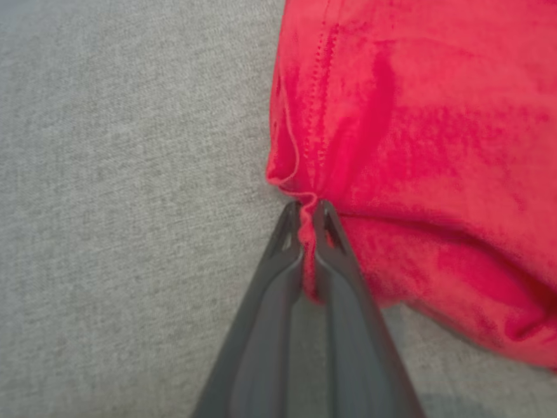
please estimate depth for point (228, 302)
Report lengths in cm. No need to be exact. It's roughly 9 centimeters from the lens.
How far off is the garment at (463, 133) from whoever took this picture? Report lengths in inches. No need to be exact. About 3 inches from the camera.
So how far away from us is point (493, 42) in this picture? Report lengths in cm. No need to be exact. Point (493, 42) sits about 10 centimeters away.
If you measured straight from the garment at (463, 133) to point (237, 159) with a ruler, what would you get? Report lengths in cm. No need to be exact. 7 centimeters
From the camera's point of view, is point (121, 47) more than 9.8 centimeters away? Yes.
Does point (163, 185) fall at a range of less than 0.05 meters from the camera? No.
